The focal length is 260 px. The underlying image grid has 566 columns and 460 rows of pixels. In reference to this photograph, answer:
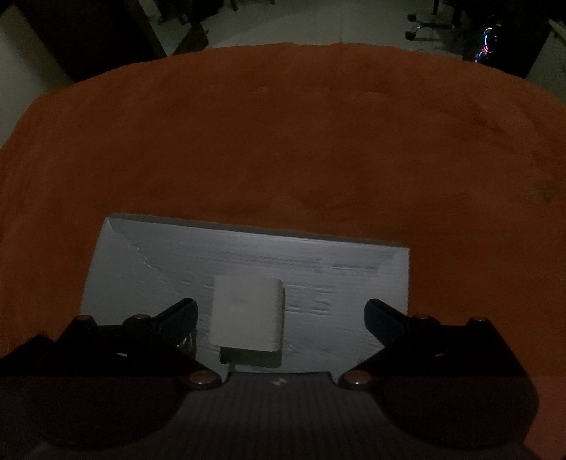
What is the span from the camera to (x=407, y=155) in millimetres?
283

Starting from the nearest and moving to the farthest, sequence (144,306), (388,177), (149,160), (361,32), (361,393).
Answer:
(361,393) → (144,306) → (388,177) → (149,160) → (361,32)

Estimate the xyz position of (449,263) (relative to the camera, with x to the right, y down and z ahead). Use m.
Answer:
(0.172, 0.024, 0.235)

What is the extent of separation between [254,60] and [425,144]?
326 millimetres

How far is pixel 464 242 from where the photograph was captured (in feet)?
0.782

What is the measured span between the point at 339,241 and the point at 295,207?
7.3 cm

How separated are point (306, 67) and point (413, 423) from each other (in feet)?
1.498

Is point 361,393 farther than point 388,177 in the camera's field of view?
No

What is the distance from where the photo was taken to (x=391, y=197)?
0.268 m

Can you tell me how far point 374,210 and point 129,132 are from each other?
419 millimetres

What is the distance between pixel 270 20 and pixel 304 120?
1.698 m

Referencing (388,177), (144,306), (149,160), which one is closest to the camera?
(144,306)

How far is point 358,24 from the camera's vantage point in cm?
118.2

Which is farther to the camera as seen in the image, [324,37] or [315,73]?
[324,37]

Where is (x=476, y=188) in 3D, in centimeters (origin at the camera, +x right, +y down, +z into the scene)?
(23.4, -6.5, 25.5)

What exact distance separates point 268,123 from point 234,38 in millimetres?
1528

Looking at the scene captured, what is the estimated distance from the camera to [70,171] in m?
0.381

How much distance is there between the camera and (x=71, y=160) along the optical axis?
1.288 feet

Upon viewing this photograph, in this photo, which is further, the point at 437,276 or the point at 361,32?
the point at 361,32

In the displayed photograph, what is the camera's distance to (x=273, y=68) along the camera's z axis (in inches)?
14.71

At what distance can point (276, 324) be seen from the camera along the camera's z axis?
19.0cm

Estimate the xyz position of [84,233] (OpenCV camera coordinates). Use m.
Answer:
(-0.312, -0.013, 0.322)

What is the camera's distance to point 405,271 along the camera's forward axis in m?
0.213
